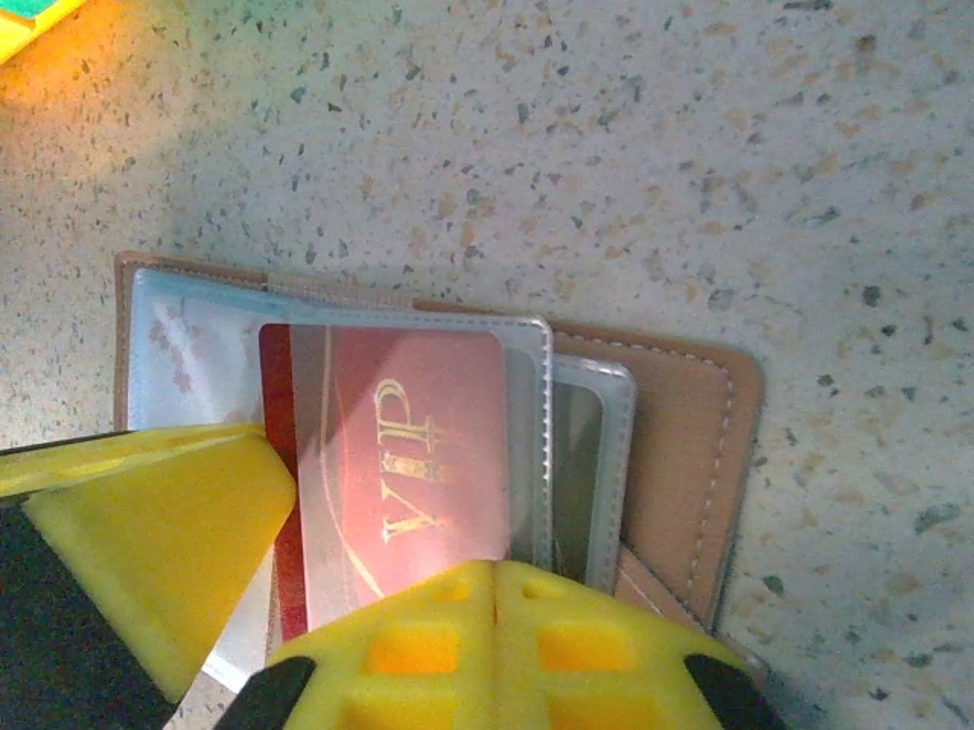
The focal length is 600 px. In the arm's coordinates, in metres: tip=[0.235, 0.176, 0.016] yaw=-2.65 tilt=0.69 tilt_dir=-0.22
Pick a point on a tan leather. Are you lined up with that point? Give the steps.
Tan leather: at (679, 455)
Going straight down, the gripper lands at: (530, 571)
Offset right in the image ≈ 0.026 m
Offset up in the image ≈ 0.023 m
Image right, in the arm's axes = (cos(yaw), sin(yaw)) = (cos(-2.65), sin(-2.65)) = (-0.882, -0.472)
Image up, in the arm's axes = (-sin(yaw), cos(yaw)) = (0.472, -0.882)
Move = offset right · image right + offset up · image up = 0.026 · (-0.882, -0.472) + 0.023 · (0.472, -0.882) = (-0.012, -0.033) m
Target = tip + move = (0.235, 0.176) + (-0.012, -0.033) = (0.223, 0.143) m
Distance to move = √((-0.012)² + (-0.033)²) = 0.035 m
Lined up (within 0.02 m)? 0.035 ≥ 0.02, so no
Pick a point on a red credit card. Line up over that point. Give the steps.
Red credit card: at (402, 455)
Going straight down, the gripper lands at: (530, 571)
Offset right in the image ≈ -0.016 m
Offset up in the image ≈ 0.021 m
Image right, in the arm's axes = (cos(yaw), sin(yaw)) = (cos(-2.65), sin(-2.65)) = (-0.882, -0.472)
Image up, in the arm's axes = (-sin(yaw), cos(yaw)) = (0.472, -0.882)
Move = offset right · image right + offset up · image up = -0.016 · (-0.882, -0.472) + 0.021 · (0.472, -0.882) = (0.024, -0.011) m
Target = tip + move = (0.235, 0.176) + (0.024, -0.011) = (0.259, 0.165) m
Distance to move = √(0.024² + (-0.011)²) = 0.026 m
Already lined up (within 0.02 m)? 0.026 ≥ 0.02, so no
